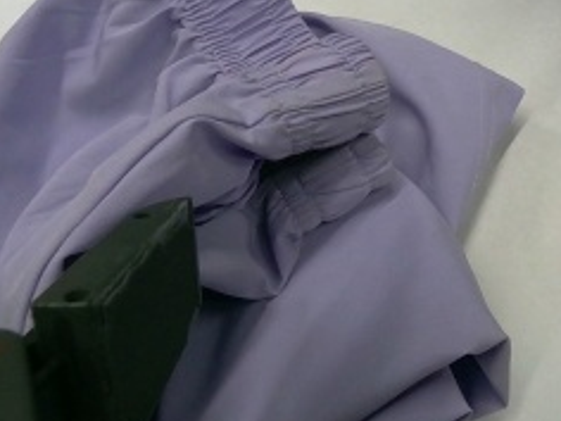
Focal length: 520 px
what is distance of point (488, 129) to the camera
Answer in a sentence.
Point (488, 129) is at a depth of 183 millimeters.
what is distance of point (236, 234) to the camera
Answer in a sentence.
Point (236, 234) is at a depth of 138 millimeters.
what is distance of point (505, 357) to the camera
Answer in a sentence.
Point (505, 357) is at a depth of 138 millimeters.
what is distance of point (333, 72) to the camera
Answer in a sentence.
Point (333, 72) is at a depth of 140 millimeters.
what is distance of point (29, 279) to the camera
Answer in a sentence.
Point (29, 279) is at a depth of 113 millimeters.
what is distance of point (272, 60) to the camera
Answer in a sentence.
Point (272, 60) is at a depth of 168 millimeters.
